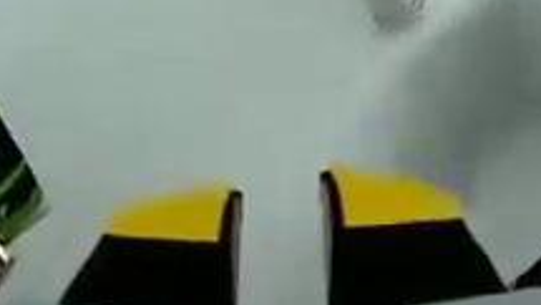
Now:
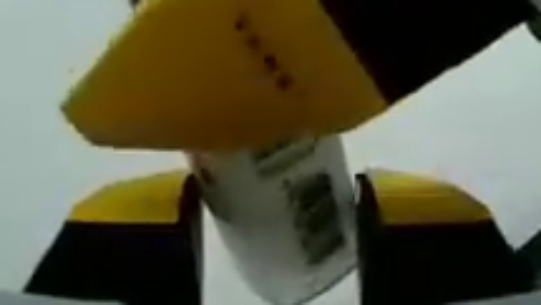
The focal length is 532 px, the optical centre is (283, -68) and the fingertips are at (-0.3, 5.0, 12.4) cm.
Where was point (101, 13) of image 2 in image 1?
[147, 29]
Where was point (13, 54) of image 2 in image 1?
[69, 88]
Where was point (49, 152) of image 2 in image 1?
[116, 178]
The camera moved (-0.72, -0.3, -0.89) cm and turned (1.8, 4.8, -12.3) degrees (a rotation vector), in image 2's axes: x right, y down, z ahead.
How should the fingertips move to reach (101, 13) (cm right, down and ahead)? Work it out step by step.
Same point in image 1: (147, 29)
Lens distortion: too large to triangulate
Depth ≈ 29.1 cm
Right of the camera ≈ -10.4 cm
Down from the camera ≈ 4.7 cm
Offset = (right, down, depth) − fingertips = (-10.4, 4.7, 29.1) − (-0.3, 5.0, 12.4) = (-10.1, -0.3, 16.7) cm
Between the fingers? no
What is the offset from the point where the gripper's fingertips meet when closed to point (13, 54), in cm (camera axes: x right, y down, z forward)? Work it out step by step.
Same point in image 1: (69, 88)
Lens distortion: too large to triangulate
Depth ≈ 26.6 cm
Right of the camera ≈ -15.1 cm
Down from the camera ≈ 6.8 cm
Offset = (right, down, depth) − fingertips = (-15.1, 6.8, 26.6) − (-0.3, 5.0, 12.4) = (-14.8, 1.8, 14.2) cm
Between the fingers? no
